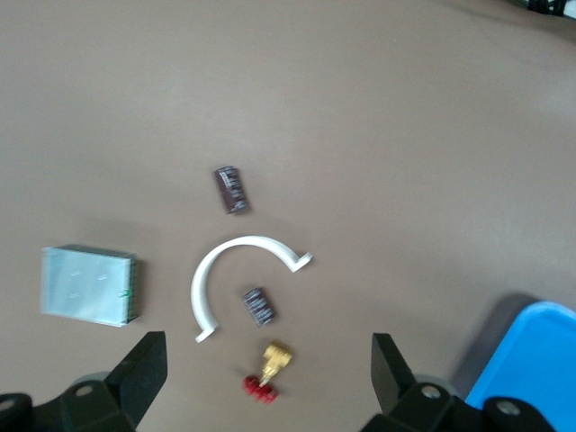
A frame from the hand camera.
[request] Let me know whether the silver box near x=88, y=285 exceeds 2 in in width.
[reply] yes
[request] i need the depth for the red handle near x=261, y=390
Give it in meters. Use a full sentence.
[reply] The z-distance from the camera to the red handle near x=261, y=390 is 0.476 m.
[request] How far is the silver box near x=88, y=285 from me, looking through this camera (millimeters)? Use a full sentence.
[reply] Relative to the camera, the silver box near x=88, y=285 sits at a depth of 492 mm.
